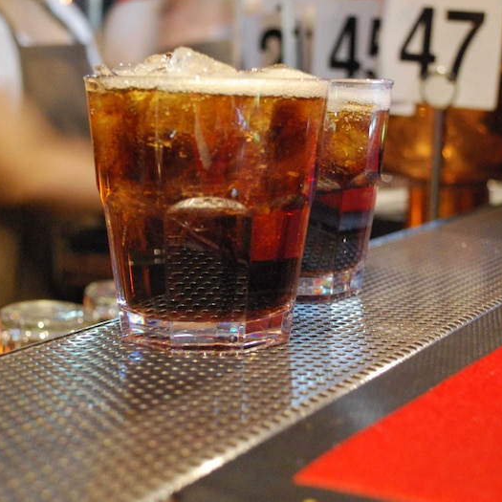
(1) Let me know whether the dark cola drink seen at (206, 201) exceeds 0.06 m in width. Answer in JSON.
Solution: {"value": true}
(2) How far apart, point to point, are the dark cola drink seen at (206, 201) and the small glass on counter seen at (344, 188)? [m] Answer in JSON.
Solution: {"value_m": 0.084}
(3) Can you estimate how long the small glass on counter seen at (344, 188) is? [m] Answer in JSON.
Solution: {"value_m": 0.094}
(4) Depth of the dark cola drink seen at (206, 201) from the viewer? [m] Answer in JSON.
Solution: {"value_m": 0.471}
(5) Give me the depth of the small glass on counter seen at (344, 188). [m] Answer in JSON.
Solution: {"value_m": 0.533}
